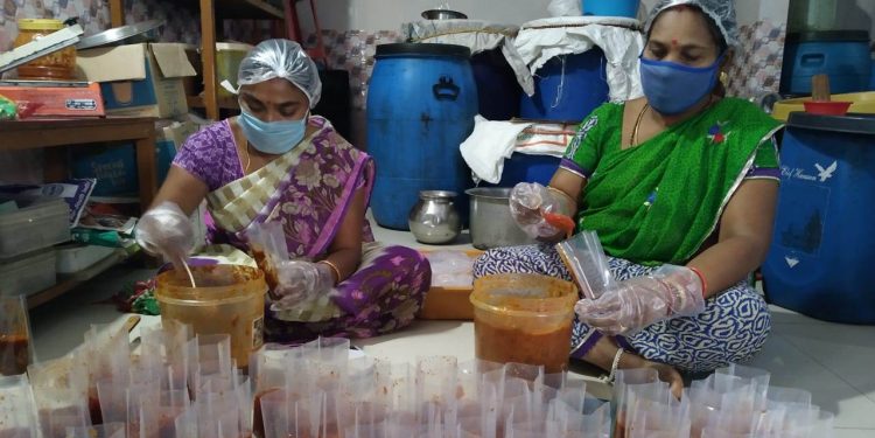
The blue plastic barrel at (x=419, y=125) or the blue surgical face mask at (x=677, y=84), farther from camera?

blue plastic barrel

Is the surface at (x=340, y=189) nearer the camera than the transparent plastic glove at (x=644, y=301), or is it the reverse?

transparent plastic glove at (x=644, y=301)

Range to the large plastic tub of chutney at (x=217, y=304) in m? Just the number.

1.78

